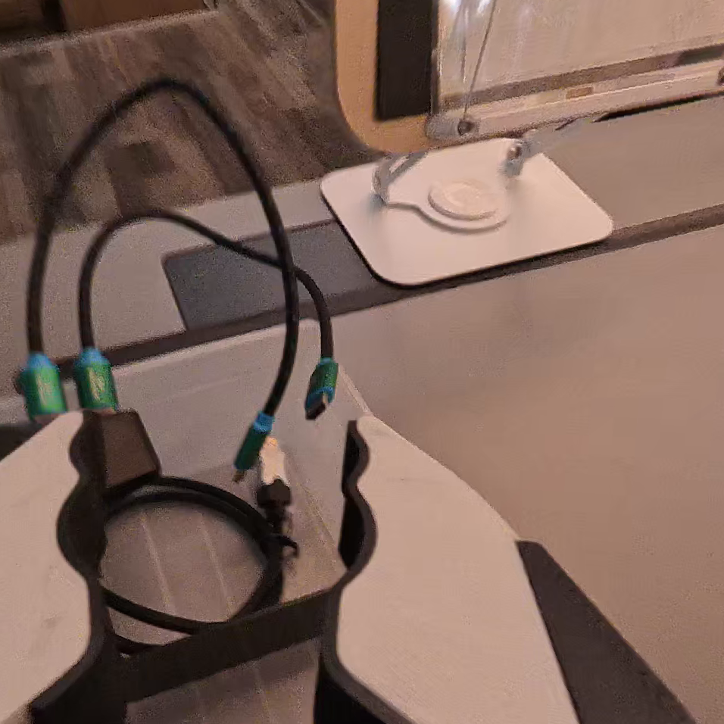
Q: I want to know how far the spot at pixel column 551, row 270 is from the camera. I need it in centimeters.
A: 58.1 centimeters
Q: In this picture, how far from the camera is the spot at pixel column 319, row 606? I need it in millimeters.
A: 289 millimeters
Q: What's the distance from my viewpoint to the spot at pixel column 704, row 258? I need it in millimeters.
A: 616 millimeters
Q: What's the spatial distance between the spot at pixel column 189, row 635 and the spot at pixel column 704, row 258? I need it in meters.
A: 0.541 meters
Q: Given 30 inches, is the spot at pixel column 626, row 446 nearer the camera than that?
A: yes
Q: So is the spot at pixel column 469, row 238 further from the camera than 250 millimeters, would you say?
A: yes
